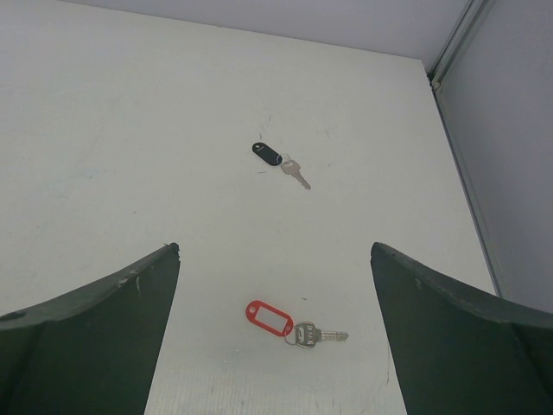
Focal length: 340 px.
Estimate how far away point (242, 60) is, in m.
0.575
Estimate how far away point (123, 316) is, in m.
0.096
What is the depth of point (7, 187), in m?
0.377
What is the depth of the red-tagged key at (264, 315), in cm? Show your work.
True size ≈ 4.9 cm
Endpoints: (247, 307), (291, 329)
Apparent size = √((291 − 247)² + (329 − 307)²) = 49 px
Distance = focal length × true size ÷ apparent size = 340 × 4.9 ÷ 49 = 34.0 cm
